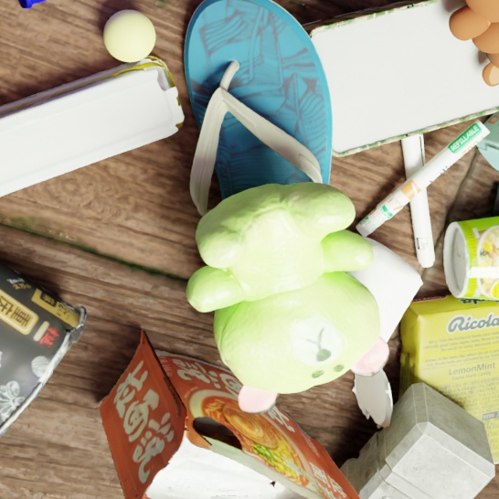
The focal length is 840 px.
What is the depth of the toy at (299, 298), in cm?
65.0
